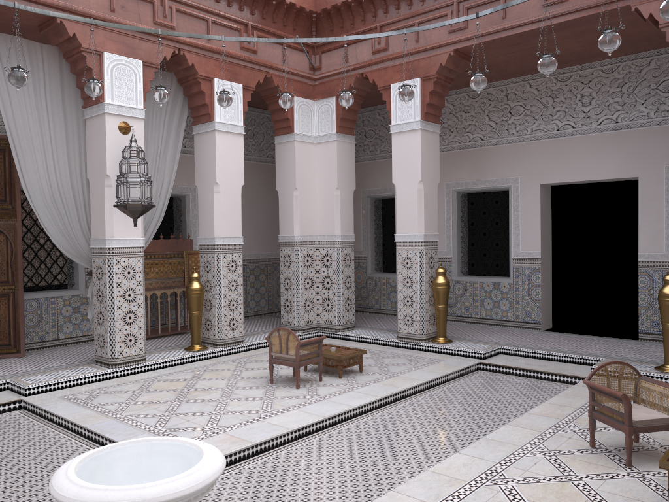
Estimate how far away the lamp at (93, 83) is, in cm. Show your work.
Endpoints: (91, 24), (103, 90)
True size ≈ 31.0 cm
Apparent size = √((103 − 91)² + (90 − 24)²) = 67 px
Focal length ≈ 580 px
Depth = focal length × true size / apparent size = 580 × 31.0 / 67 = 268.4 cm
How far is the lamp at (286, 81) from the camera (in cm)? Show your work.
Endpoints: (285, 43), (279, 106)
True size ≈ 32.2 cm
Apparent size = √((285 − 279)² + (106 − 43)²) = 63 px
Depth = focal length × true size / apparent size = 580 × 32.2 / 63 = 296.4 cm
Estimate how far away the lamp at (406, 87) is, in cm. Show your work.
Endpoints: (406, 33), (406, 103)
True size ≈ 34.7 cm
Apparent size = 103 − 33 = 70 px
Depth = focal length × true size / apparent size = 580 × 34.7 / 70 = 287.5 cm
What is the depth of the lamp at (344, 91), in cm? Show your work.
Endpoints: (346, 40), (338, 102)
True size ≈ 31.9 cm
Apparent size = √((346 − 338)² + (102 − 40)²) = 63 px
Depth = focal length × true size / apparent size = 580 × 31.9 / 63 = 293.7 cm
